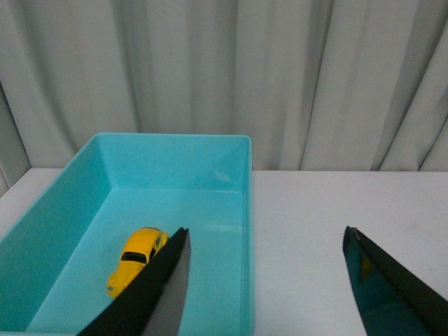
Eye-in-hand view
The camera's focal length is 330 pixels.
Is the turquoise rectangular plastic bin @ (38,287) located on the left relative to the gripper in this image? yes
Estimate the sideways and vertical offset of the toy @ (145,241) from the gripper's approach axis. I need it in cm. Move the gripper 11.2 cm to the left and 21.0 cm down.
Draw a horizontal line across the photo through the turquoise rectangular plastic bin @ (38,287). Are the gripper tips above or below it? The gripper tips appear above the turquoise rectangular plastic bin @ (38,287) in the photo.
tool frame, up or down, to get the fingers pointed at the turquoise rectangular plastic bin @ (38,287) It's down.
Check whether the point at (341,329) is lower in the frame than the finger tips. Yes.
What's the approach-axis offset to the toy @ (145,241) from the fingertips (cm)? I'd say 21.3 cm.
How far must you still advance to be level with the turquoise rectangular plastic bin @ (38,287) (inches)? 6.3 in ahead.
